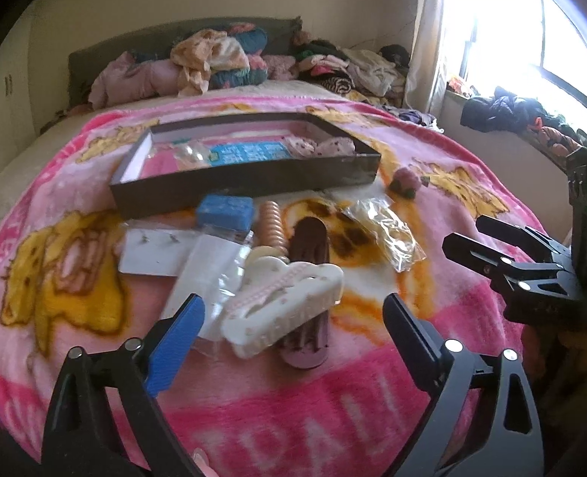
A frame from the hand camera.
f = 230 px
Input: Please report the distance between the lens and the dark box at (247, 183).
Output: around 21.5 centimetres
Input: What is the direct line distance between the dark box at (247, 183) and pixel (277, 260)?
Output: around 10.7 centimetres
Input: distance from camera to pixel (255, 66)?
Output: around 97.3 centimetres
Input: dist pixel (255, 66) to pixel (107, 170)?
Output: around 108.5 centimetres
